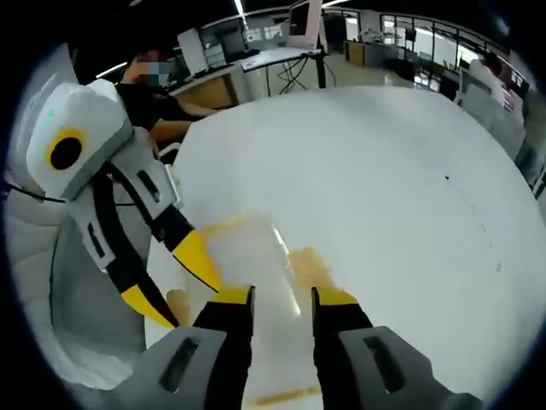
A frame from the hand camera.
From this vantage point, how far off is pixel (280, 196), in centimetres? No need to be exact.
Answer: 28 centimetres
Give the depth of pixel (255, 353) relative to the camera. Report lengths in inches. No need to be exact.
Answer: 6 inches
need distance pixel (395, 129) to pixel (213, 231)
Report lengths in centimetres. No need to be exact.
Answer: 46 centimetres
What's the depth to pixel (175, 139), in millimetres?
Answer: 702 millimetres
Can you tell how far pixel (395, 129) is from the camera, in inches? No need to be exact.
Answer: 14 inches
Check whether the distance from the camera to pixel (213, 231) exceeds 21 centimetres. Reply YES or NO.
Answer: YES
